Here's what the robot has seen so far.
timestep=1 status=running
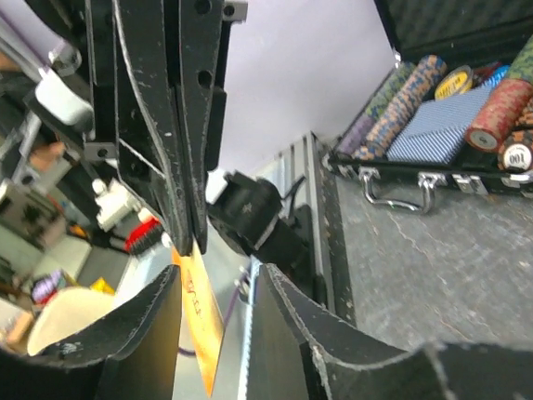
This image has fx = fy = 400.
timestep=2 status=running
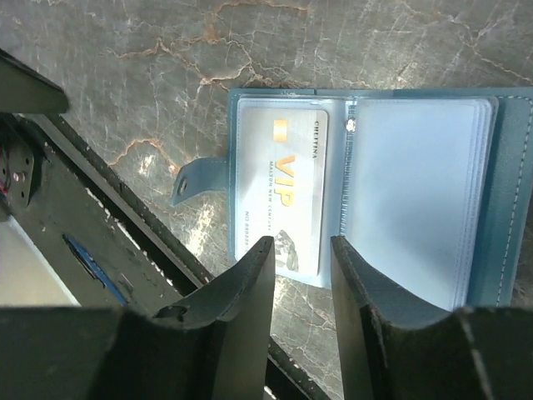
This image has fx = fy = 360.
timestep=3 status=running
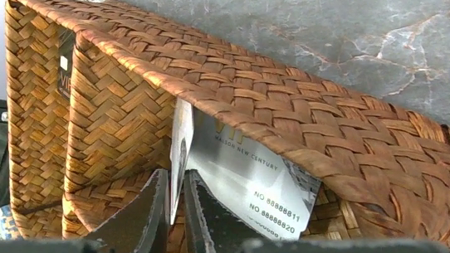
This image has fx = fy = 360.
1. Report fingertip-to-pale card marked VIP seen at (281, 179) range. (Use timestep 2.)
2.0 in
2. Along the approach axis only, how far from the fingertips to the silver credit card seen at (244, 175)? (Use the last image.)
0.3 in
